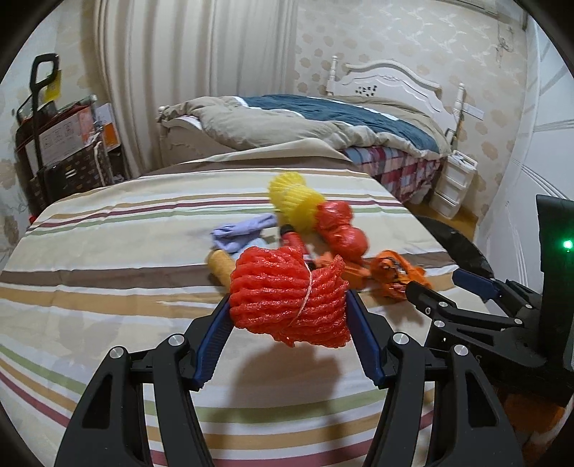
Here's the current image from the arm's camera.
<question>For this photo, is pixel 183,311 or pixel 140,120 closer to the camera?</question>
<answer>pixel 183,311</answer>
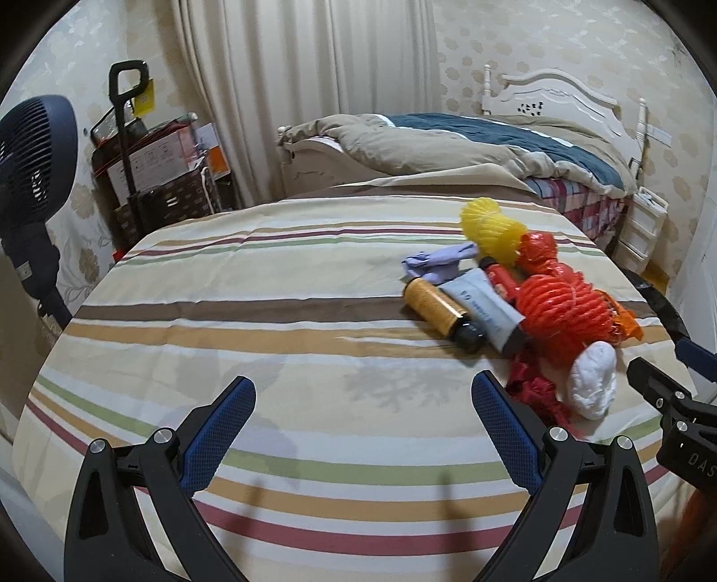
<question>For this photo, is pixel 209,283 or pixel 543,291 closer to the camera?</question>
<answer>pixel 543,291</answer>
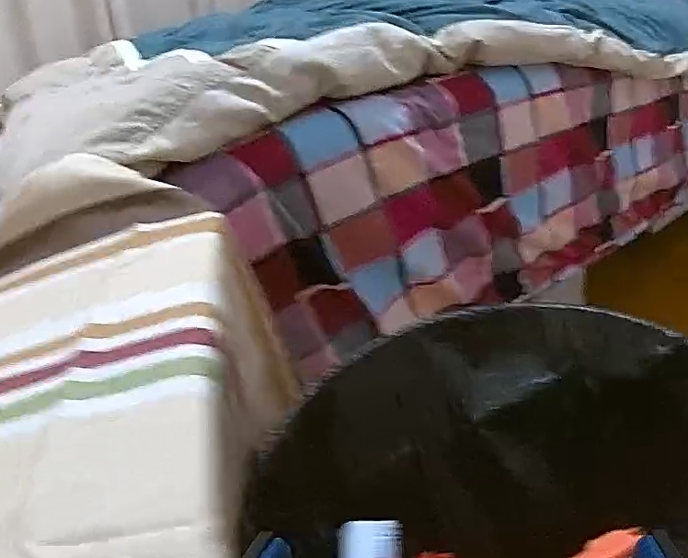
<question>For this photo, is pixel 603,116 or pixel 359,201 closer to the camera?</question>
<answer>pixel 359,201</answer>
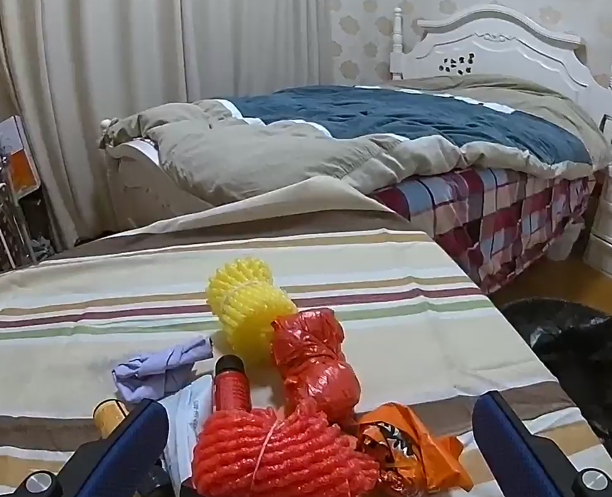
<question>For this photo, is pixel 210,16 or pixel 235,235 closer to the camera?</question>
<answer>pixel 235,235</answer>
